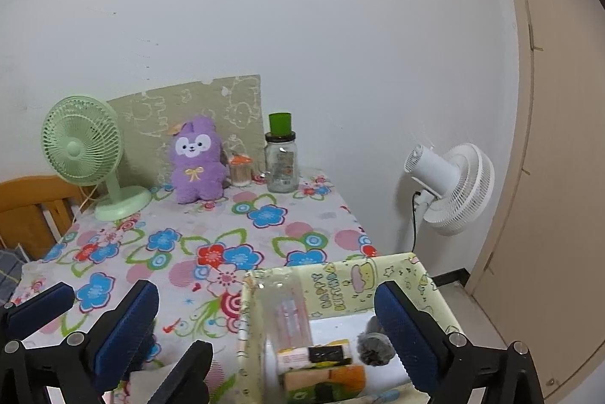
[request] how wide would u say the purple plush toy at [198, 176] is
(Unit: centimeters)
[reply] About 12.2cm, judging by the image.
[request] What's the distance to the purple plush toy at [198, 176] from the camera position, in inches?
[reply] Roughly 24.0in from the viewpoint.
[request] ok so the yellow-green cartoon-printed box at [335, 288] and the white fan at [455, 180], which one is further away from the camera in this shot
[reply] Probably the white fan.
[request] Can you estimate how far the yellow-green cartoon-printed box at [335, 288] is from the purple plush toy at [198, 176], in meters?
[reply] Somewhere around 0.441m.
